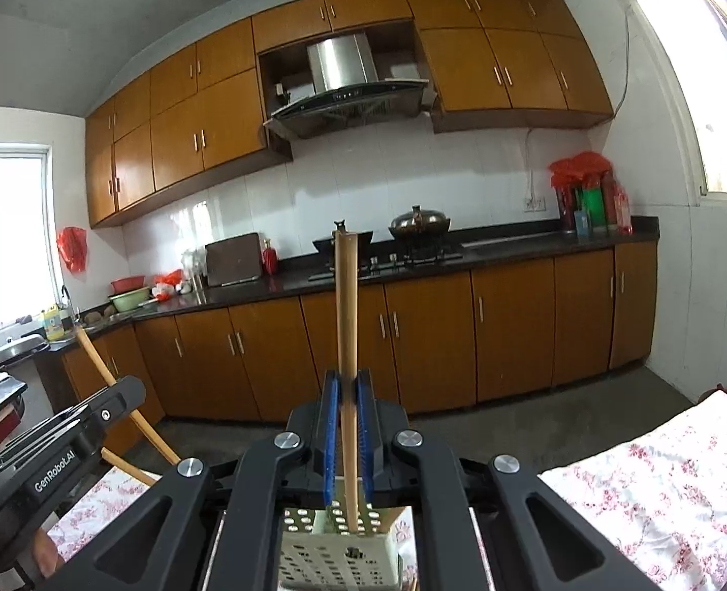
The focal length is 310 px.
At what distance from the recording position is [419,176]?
5.524 feet

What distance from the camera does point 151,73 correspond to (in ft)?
4.30

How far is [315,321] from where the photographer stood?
52.91 inches

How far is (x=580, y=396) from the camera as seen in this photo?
4.046 ft

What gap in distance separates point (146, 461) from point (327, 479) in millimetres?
1801

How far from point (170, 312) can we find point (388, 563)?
5.306 feet

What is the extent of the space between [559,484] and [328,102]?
1.54 metres

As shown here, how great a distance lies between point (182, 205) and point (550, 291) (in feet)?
7.48

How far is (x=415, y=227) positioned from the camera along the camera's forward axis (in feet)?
4.56

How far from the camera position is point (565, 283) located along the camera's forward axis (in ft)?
3.90

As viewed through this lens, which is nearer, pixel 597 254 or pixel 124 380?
pixel 124 380

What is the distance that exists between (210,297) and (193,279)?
0.46m

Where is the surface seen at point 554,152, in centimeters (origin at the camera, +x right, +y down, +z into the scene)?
(119.2, -88.6, 153.7)

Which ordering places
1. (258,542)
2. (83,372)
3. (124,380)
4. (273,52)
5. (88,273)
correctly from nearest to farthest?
(258,542), (124,380), (83,372), (273,52), (88,273)

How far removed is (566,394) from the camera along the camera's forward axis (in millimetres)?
1281

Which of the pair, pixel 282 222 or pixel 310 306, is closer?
pixel 310 306

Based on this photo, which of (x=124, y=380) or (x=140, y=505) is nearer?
(x=140, y=505)

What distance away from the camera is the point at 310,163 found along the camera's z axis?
1.73 meters

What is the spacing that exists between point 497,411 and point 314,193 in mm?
1545

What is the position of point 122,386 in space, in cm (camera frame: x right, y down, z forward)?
(-12.9, 4.9, 12.7)

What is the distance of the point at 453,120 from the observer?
1391 millimetres

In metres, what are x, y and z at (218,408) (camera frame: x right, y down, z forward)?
(-0.796, 0.625, 1.525)

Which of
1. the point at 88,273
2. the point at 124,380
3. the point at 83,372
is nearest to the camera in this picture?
the point at 124,380
